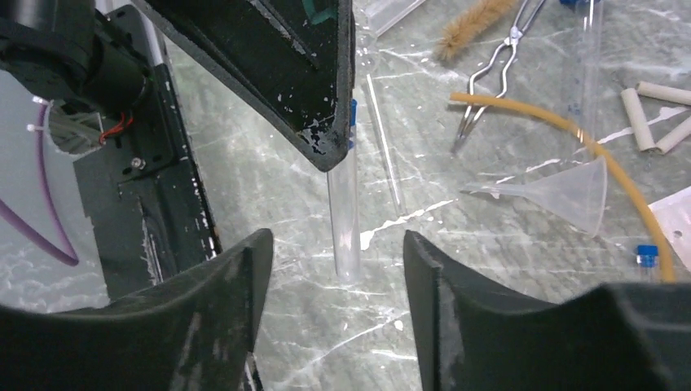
Q1. Depth estimate for the point at (223,375), please. Tell me briefly.
A1. That's 101 millimeters.

Q2. The point at (52,328) is how far from the camera? Tell me briefly.
A2. About 44 millimeters from the camera.

Q3. From the camera, how far is the point at (242,127)? Tell me briefly.
A3. It's 359 millimeters away.

Q4. Tell me: the point at (600,113) or the point at (210,142), which is nearer the camera? Tell me briefly.
A4. the point at (600,113)

Q5. how far apart the point at (52,328) and the point at (210,142)
Tell me briefly.
A5. About 342 millimeters, straight-line.

Q6. Compute the norm of the vector from the point at (514,85) to the point at (600,113). Tell me briefly.
A6. That's roughly 77 millimeters.

Q7. is the point at (514,85) closer than 620 millimeters to the camera
Yes or no?
A7. yes

Q8. From this vantage point, how far off is the point at (149,199)? Tell me briefly.
A8. 356 millimeters or so.

